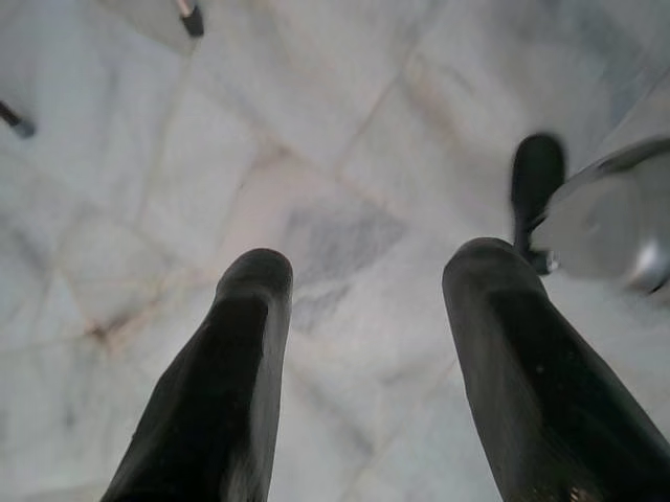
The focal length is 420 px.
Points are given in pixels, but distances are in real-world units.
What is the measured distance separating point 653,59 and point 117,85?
71.2 cm

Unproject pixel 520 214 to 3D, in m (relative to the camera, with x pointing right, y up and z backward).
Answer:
(0.214, 0.041, -0.488)

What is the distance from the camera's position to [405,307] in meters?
0.61

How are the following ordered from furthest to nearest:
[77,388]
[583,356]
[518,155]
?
[77,388] > [518,155] > [583,356]

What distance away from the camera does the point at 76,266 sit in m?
0.71

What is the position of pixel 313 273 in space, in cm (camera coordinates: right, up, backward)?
(-3.3, -3.4, -62.6)

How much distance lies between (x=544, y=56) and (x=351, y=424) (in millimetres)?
589

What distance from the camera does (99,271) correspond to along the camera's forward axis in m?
0.70

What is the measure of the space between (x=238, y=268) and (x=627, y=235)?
244 millimetres

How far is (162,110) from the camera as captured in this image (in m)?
0.62

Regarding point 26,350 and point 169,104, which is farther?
point 26,350

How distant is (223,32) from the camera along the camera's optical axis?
582mm

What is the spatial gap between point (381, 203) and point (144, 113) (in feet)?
1.24

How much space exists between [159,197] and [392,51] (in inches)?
15.74

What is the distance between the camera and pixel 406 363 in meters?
0.63

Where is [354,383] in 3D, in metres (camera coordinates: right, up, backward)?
(0.028, -0.207, -0.656)

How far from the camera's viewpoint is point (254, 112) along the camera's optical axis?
23.49 inches

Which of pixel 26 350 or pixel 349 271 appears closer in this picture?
pixel 349 271

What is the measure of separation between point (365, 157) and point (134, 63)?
369 mm

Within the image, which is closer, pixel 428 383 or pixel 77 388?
pixel 428 383

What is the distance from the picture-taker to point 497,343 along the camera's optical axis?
71 mm

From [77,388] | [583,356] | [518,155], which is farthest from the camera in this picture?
[77,388]

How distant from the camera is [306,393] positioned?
676mm
